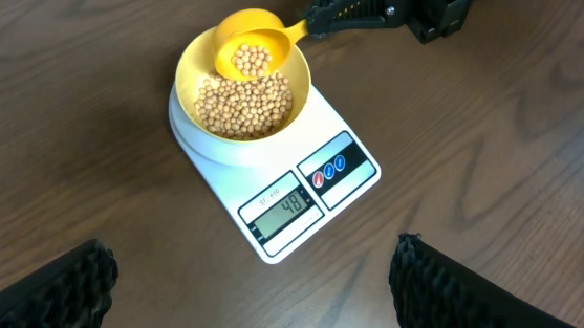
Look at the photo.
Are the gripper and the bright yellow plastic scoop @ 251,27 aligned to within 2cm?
No

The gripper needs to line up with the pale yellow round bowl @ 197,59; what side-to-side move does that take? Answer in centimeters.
Left: 5.5cm

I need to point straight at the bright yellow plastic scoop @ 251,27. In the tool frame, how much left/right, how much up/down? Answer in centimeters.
Left: 0.4cm; up: 3.3cm

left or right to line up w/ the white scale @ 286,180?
Right

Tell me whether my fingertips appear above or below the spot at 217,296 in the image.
Above

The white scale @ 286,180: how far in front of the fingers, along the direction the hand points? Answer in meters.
~0.214m

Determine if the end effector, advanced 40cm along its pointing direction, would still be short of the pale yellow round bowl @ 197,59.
No

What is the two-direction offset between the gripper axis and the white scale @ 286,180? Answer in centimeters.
Right: 3.0cm; down: 11.2cm

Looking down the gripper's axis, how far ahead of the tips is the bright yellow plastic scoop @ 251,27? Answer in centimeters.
~21.5cm

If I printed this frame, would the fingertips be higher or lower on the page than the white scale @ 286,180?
Lower

